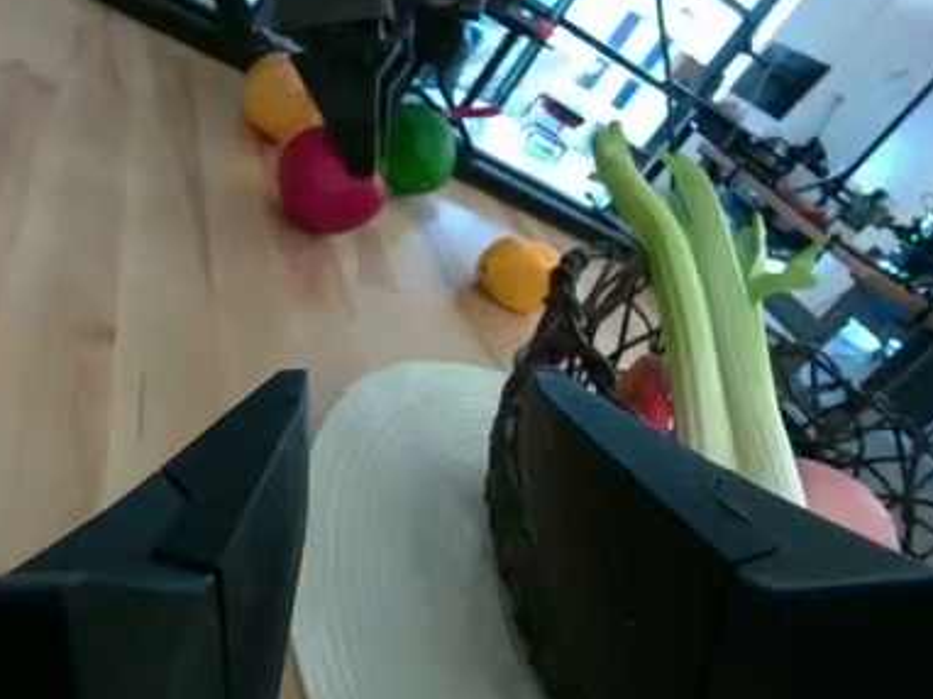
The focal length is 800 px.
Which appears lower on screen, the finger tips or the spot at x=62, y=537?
the spot at x=62, y=537
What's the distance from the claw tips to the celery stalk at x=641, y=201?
around 0.319 m
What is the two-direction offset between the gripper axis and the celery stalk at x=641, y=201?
0.130 m to the right, then 0.044 m down
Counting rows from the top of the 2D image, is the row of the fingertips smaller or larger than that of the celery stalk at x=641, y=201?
larger
